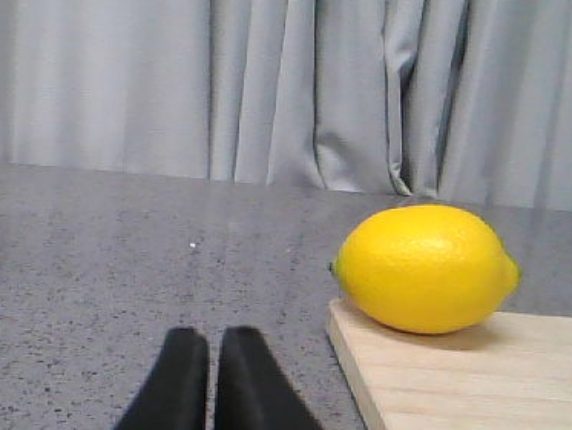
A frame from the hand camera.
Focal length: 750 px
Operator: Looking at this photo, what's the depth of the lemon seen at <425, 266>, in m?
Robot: 0.382 metres.
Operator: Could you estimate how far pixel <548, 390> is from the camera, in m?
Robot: 0.375 metres.
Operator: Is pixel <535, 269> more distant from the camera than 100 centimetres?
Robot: No.
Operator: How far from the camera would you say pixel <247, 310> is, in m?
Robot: 0.460 metres.
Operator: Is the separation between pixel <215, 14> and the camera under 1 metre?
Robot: Yes.
